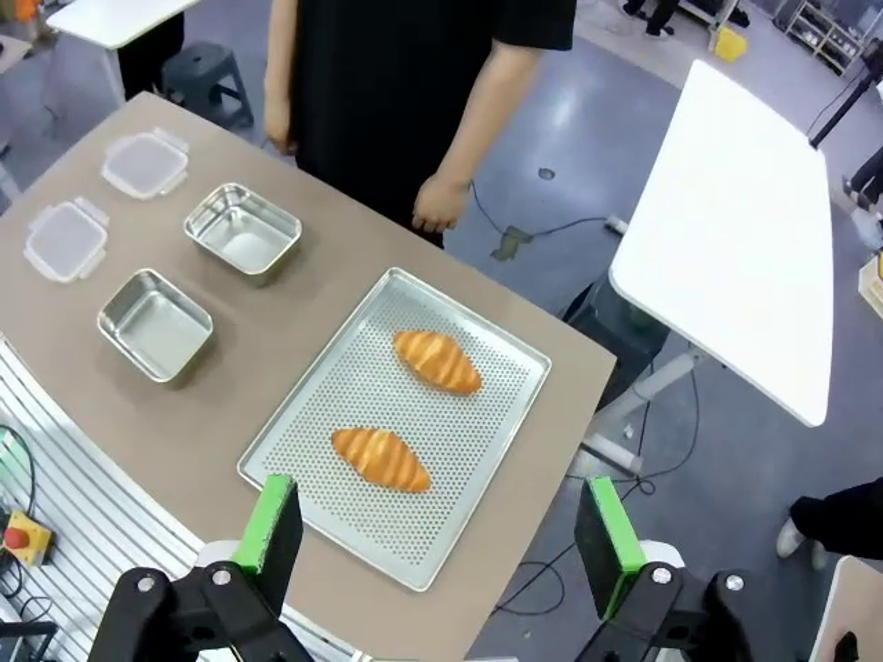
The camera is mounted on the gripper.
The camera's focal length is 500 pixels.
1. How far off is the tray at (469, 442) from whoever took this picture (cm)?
around 71.6 cm
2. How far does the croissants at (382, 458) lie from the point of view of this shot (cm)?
around 63.9 cm
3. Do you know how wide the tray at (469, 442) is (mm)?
around 309 mm
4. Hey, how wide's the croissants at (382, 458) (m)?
around 0.070 m
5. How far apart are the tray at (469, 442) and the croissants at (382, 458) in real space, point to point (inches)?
around 5.5 in
